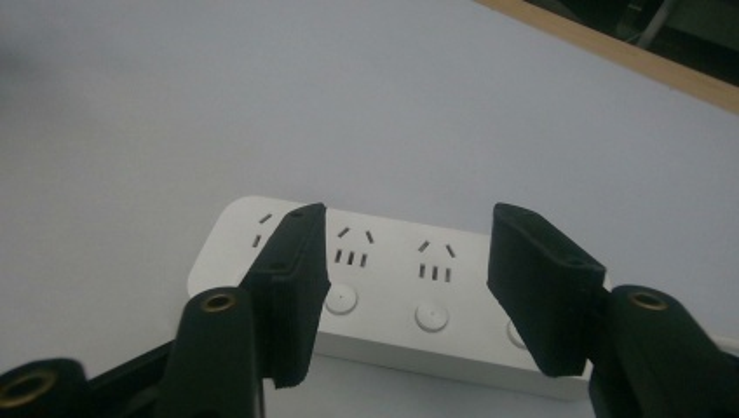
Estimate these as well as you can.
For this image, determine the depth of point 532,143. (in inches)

It's roughly 11.5 in from the lens.

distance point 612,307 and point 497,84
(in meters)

I get 0.304 m.

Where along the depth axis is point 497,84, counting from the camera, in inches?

Looks like 13.2 in.

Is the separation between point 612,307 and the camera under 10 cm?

Yes

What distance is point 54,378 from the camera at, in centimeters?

Approximately 5.5 cm.

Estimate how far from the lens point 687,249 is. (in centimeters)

24.2 cm, roughly.

